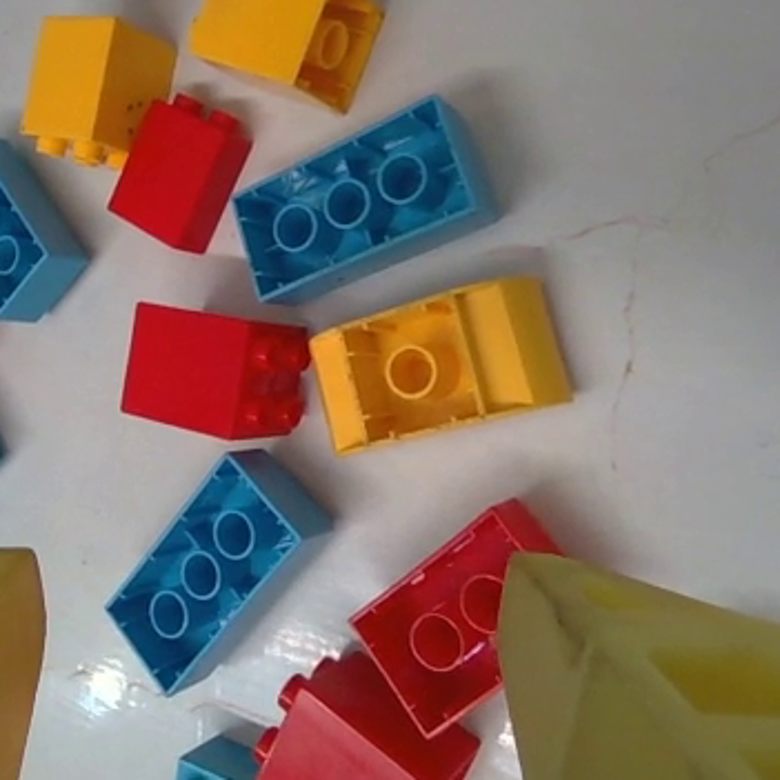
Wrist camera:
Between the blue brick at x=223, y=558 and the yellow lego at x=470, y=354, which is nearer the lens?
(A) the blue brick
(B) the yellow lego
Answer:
B
